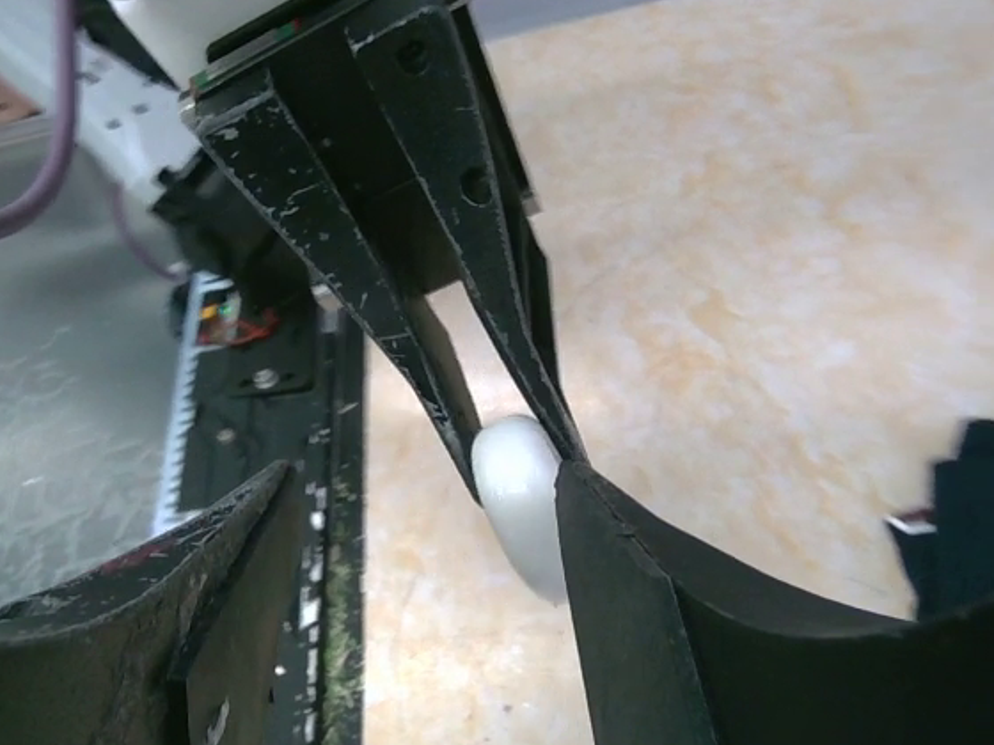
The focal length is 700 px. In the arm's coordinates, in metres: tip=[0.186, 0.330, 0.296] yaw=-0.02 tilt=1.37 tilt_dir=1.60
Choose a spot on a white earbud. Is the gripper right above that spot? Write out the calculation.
White earbud: at (515, 462)
Where the gripper would land: (550, 648)
Offset right in the image ≈ 0.015 m, after correcting for the viewing angle (in raw pixels, the point is left of the landing spot)
Offset up in the image ≈ 0.008 m
Image right, in the arm's axes = (cos(yaw), sin(yaw)) = (cos(-0.02), sin(-0.02)) = (1.000, -0.020)
Image up, in the arm's axes = (-sin(yaw), cos(yaw)) = (0.020, 1.000)
Move = offset right * image right + offset up * image up = 0.015 * (1.000, -0.020) + 0.008 * (0.020, 1.000) = (0.015, 0.008) m
Target = tip + move = (0.186, 0.330) + (0.015, 0.008) = (0.201, 0.338) m
Length of the move = sqrt(0.015^2 + 0.008^2) = 0.017 m
Lined up (within 0.02 m)? 0.017 < 0.02, so yes
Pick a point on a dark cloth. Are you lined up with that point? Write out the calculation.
Dark cloth: at (957, 564)
Where the gripper would land: (550, 648)
Offset right in the image ≈ 0.203 m
Offset up in the image ≈ 0.027 m
Image right, in the arm's axes = (cos(yaw), sin(yaw)) = (cos(-0.02), sin(-0.02)) = (1.000, -0.020)
Image up, in the arm's axes = (-sin(yaw), cos(yaw)) = (0.020, 1.000)
Move = offset right * image right + offset up * image up = 0.203 * (1.000, -0.020) + 0.027 * (0.020, 1.000) = (0.204, 0.023) m
Target = tip + move = (0.186, 0.330) + (0.204, 0.023) = (0.390, 0.353) m
Length of the move = sqrt(0.204^2 + 0.023^2) = 0.205 m
Lined up (within 0.02 m)? 0.205 >= 0.02, so no
